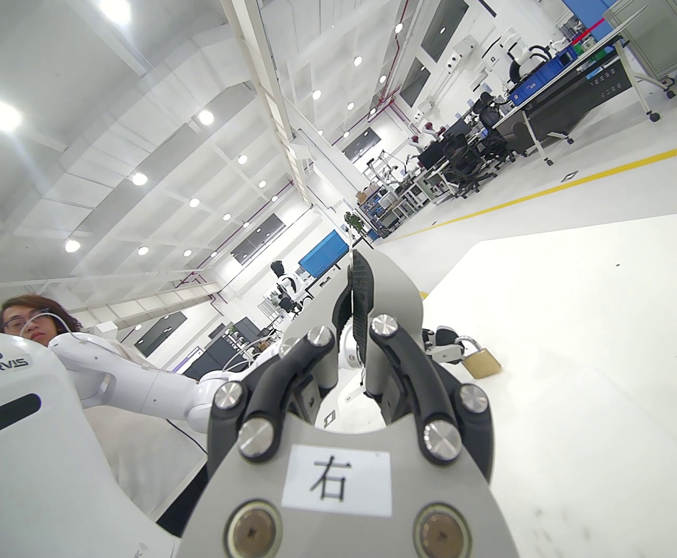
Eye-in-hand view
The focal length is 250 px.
Input: Which is nearer in depth, the spot at [284, 202] or the lock at [480, 363]?
Output: lock at [480, 363]
Input: Which is nearer in depth, the spot at [153, 72] or the spot at [388, 105]?
Output: spot at [153, 72]
Input: Which is nearer in depth, the spot at [428, 397] or the spot at [234, 317]?
Output: spot at [428, 397]
Input: Which is nearer in depth, the spot at [402, 131] or the spot at [530, 90]?
Output: spot at [530, 90]
